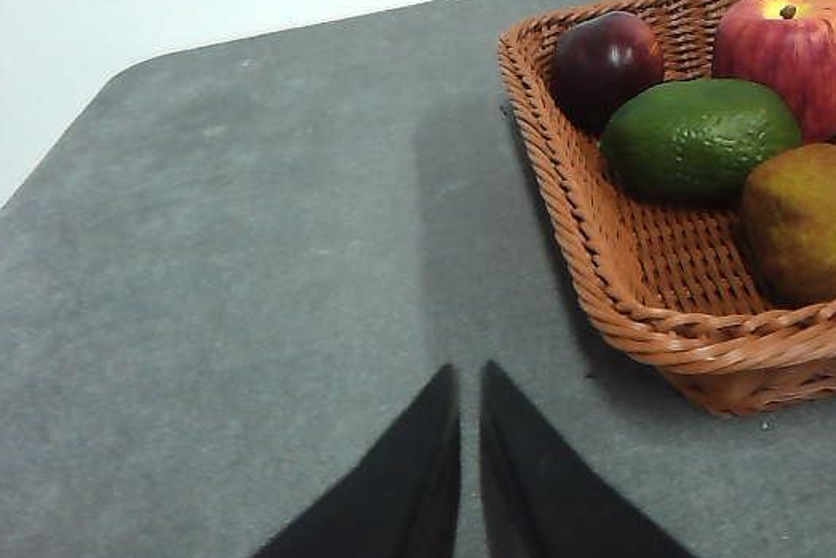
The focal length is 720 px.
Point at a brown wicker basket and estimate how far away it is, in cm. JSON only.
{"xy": [667, 288], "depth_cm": 29.4}
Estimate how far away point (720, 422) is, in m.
0.250
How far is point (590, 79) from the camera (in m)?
0.384
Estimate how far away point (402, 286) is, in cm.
34.2
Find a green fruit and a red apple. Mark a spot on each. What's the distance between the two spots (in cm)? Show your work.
Green fruit: pixel (688, 138), depth: about 30.9 cm
Red apple: pixel (801, 42), depth: about 32.6 cm
Gap across the image: about 7.1 cm
Depth gap = 32.6 - 30.9 = 1.7 cm
Straight-line distance = sqrt(gap across the image^2 + depth gap^2) = sqrt(7.1^2 + 1.7^2) = 7.3 cm
